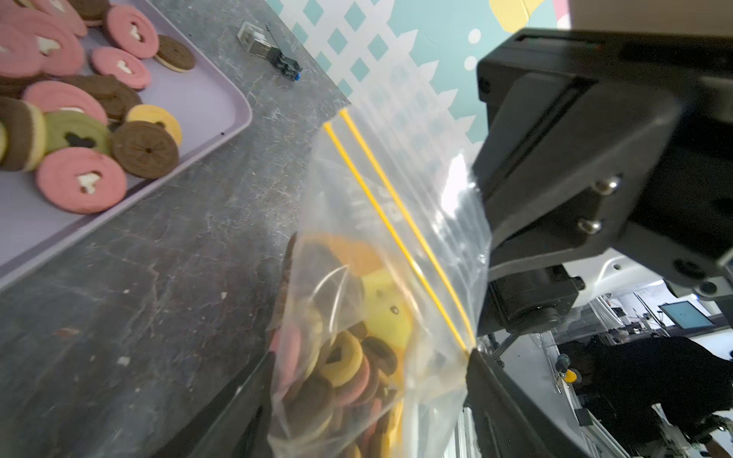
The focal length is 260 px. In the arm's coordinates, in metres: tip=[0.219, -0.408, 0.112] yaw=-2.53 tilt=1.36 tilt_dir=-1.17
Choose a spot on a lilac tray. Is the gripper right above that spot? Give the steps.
Lilac tray: pixel (215, 91)
Going straight down, the gripper lands at: (248, 414)
Offset right in the image ~ -0.118 m
Offset up in the image ~ 0.220 m
Image right, in the arm's axes = (cos(yaw), sin(yaw)) = (cos(-2.53), sin(-2.53)) = (-0.819, -0.574)
Image up, in the arm's axes = (-sin(yaw), cos(yaw)) = (0.574, -0.819)
Move = offset right * image right + offset up * image up = -0.118 * (-0.819, -0.574) + 0.220 * (0.574, -0.819) = (0.223, -0.112) m
Goal = tip + move = (0.219, -0.408) + (0.223, -0.112) = (0.442, -0.520) m
Distance to move = sqrt(0.223**2 + (-0.112)**2) = 0.250 m
Lined up (within 0.02 m)? 0.250 >= 0.02, so no
